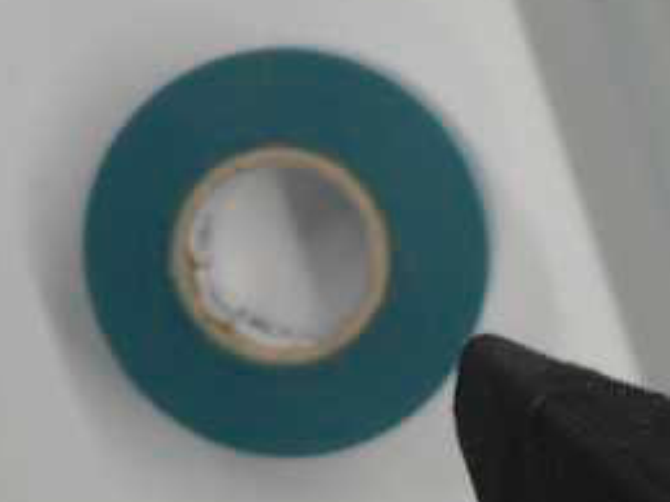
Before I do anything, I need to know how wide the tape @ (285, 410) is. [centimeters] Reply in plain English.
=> The width of the tape @ (285, 410) is 7.0 centimeters.
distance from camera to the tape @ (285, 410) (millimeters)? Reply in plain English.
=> The camera is separated from the tape @ (285, 410) by 283 millimeters.
